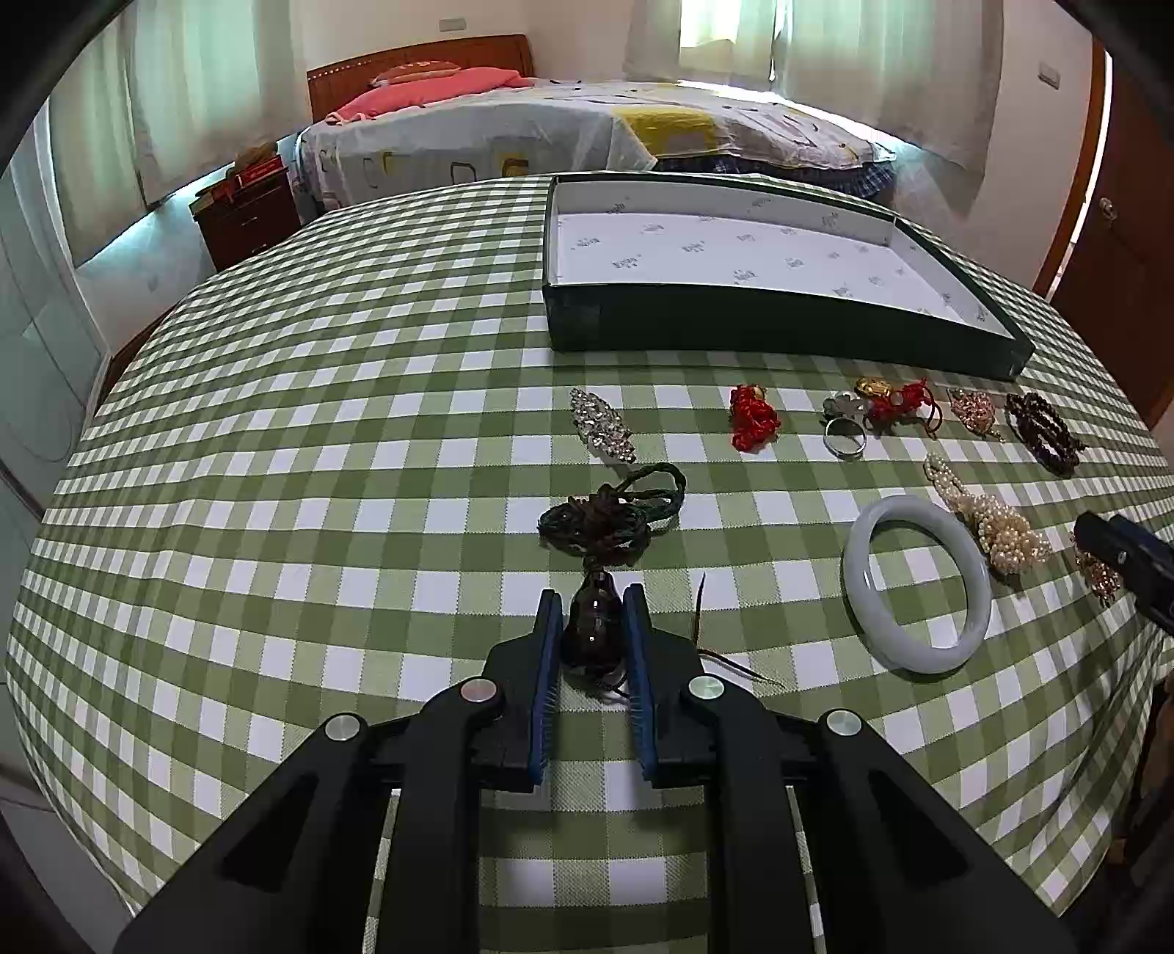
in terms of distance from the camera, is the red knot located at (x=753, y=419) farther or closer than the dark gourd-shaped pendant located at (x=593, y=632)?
farther
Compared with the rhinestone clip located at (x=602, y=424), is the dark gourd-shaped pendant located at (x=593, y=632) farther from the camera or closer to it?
closer
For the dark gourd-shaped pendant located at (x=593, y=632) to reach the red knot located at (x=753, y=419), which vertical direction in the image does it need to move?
up
